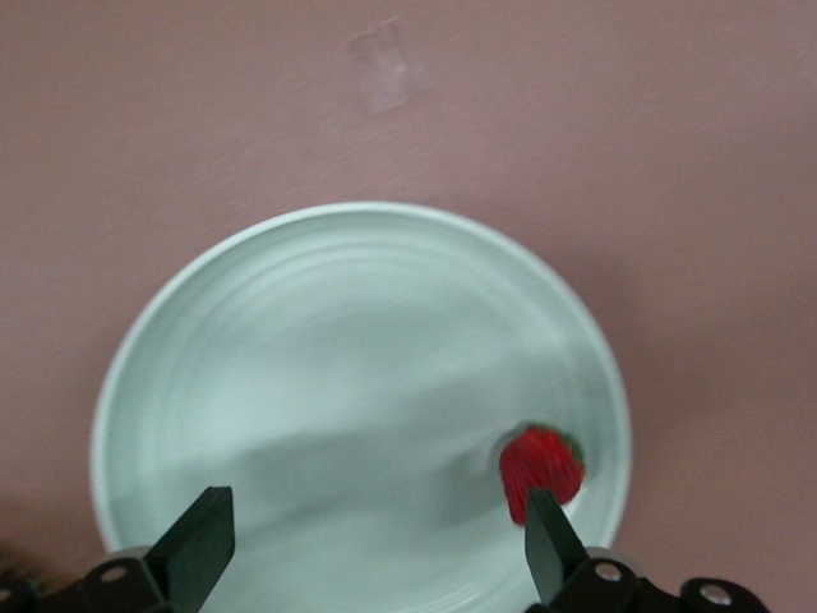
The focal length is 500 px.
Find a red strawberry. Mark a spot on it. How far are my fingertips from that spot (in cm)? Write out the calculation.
Where the fingertips would meet: pixel (381, 499), depth ≈ 16.4 cm
Red strawberry: pixel (543, 459), depth ≈ 19.5 cm
Forward = object depth - fingertip depth = 19.5 - 16.4 = 3.1 cm
Right of the fingertips ≈ 6.2 cm
Down from the fingertips ≈ -0.4 cm
Straight-line distance = √(forward² + right² + down²) = √(3.1² + 6.2² + (-0.4)²) = 6.9 cm
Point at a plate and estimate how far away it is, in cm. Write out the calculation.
Location: (336, 367)
Edge pixels: (98, 407), (626, 407)
Span in pixels = 626 - 98 = 528 px
Actual span ≈ 19.3 cm
Depth = focal length × actual span / span in pixels = 500 × 19.3 / 528 = 18.3 cm
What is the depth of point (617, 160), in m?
0.201
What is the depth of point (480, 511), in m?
0.210
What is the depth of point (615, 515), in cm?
19.4
